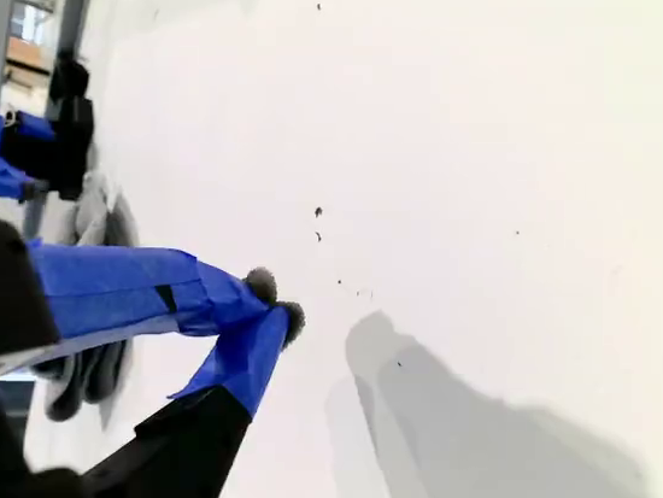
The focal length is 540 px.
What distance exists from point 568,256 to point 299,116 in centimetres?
11.6

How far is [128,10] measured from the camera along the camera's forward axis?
1.446 ft

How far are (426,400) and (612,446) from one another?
0.04 metres

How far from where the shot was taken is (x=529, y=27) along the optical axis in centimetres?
12.4

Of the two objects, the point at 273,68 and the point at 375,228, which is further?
the point at 273,68

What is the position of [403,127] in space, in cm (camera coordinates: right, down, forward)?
(2.0, -3.4, 15.3)

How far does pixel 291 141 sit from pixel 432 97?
0.224 feet

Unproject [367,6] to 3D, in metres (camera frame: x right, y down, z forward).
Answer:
(0.011, -0.075, 0.171)

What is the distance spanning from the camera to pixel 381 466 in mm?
142

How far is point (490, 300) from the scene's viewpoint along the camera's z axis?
0.403 ft

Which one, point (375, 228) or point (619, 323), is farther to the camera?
point (375, 228)

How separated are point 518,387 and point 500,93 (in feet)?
0.22

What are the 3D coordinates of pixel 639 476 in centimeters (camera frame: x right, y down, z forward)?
(5.3, 3.9, 9.4)

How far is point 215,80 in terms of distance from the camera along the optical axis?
269 millimetres

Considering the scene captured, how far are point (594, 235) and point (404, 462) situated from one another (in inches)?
2.80

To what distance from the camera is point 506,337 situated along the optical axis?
118mm

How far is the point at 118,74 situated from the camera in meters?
0.44

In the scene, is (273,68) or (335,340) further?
(273,68)

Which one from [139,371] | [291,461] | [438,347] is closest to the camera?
[438,347]

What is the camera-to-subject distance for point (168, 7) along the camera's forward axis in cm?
34.9

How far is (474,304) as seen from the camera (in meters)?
0.13

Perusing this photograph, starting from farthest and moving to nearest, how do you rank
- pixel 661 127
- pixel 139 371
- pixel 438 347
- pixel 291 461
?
pixel 139 371 > pixel 291 461 > pixel 438 347 > pixel 661 127

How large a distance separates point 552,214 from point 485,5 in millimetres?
56
